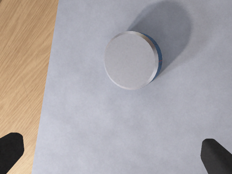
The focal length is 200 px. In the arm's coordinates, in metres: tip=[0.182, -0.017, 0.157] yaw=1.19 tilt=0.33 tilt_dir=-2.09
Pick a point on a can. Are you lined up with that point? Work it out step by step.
Can: pixel (132, 60)
Going straight down, the gripper lands at: (171, 81)
Error right in the picture ≈ -0.052 m
Error up in the picture ≈ 0.032 m
Picture right, in the arm's axes = (cos(yaw), sin(yaw)) = (cos(1.19), sin(1.19)) = (0.372, 0.928)
Picture up, in the arm's axes = (-sin(yaw), cos(yaw)) = (-0.928, 0.372)
Move = error right × picture right + error up × picture up = -0.052 × (0.372, 0.928) + 0.032 × (-0.928, 0.372) = (-0.049, -0.036) m
Goal = tip + move = (0.182, -0.017) + (-0.049, -0.036) = (0.133, -0.053) m
Length of the move = √((-0.049)² + (-0.036)²) = 0.061 m
Lined up (within 0.02 m)? 0.061 ≥ 0.02, so no
